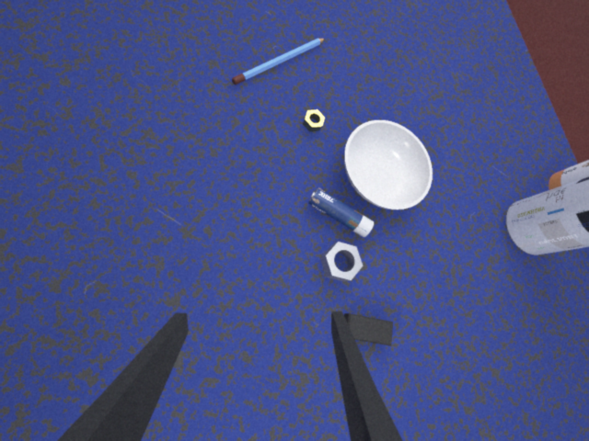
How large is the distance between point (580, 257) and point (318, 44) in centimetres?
40.8

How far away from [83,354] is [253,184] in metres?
0.193

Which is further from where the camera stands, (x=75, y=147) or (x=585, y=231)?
(x=585, y=231)

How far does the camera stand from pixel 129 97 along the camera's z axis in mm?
296

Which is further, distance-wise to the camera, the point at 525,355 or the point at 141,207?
the point at 525,355

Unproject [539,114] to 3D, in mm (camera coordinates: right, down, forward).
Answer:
(340, -147, 434)

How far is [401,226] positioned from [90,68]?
342 millimetres

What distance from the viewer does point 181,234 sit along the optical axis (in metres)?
0.275

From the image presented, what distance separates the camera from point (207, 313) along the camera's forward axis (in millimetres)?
264

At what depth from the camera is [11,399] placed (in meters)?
0.218

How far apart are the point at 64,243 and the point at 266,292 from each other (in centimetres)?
16.8

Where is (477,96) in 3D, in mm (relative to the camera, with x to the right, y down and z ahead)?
(241, -163, 413)

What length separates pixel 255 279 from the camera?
28.1 cm

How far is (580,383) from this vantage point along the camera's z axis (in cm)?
33.6

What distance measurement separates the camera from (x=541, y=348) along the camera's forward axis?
13.22 inches

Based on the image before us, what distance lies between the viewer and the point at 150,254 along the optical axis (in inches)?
10.43

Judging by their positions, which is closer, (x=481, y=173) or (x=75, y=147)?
(x=75, y=147)
